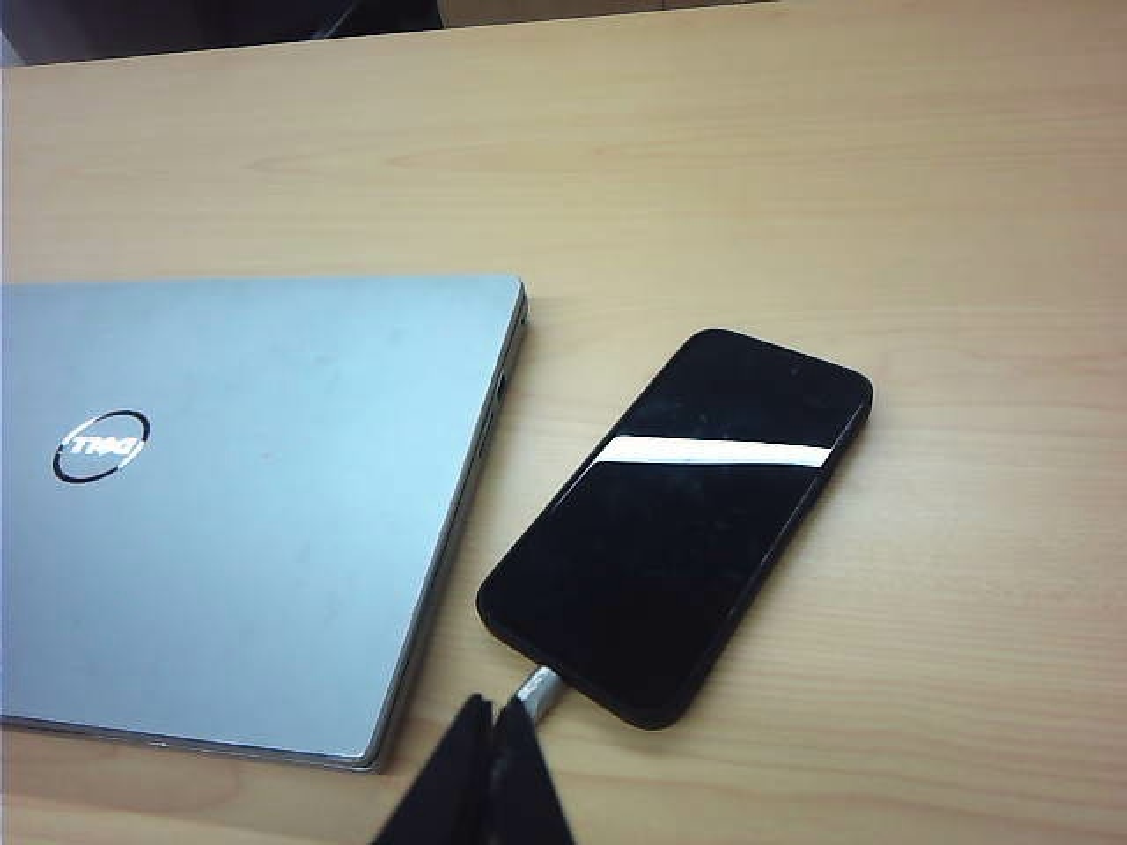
[request] From this photo, how wide is the phone at pixel column 678, row 520?
[reply] About 3.1 inches
[request] the silvery metal plug at pixel column 537, row 692 or the table at pixel column 988, row 196 nearer to camera
[reply] The silvery metal plug
